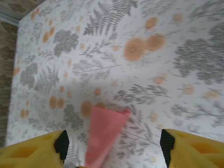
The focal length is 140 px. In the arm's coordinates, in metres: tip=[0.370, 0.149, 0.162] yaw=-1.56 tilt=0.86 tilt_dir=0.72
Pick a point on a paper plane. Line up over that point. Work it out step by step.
Paper plane: at (105, 133)
Spot straight below the gripper: (171, 119)
Error right in the picture ≈ -0.124 m
Error up in the picture ≈ -0.030 m
Picture right, in the arm's axes = (cos(yaw), sin(yaw)) = (cos(-1.56), sin(-1.56)) = (0.011, -1.000)
Picture up, in the arm's axes = (-sin(yaw), cos(yaw)) = (1.000, 0.011)
Move = error right * picture right + error up * picture up = -0.124 * (0.011, -1.000) + (-0.030) * (1.000, 0.011) = (-0.031, 0.124) m
Goal = tip + move = (0.370, 0.149) + (-0.031, 0.124) = (0.339, 0.273) m
Length of the move = sqrt((-0.031)^2 + 0.124^2) = 0.128 m
Lined up to begin with (within 0.02 m)? 0.128 >= 0.02, so no
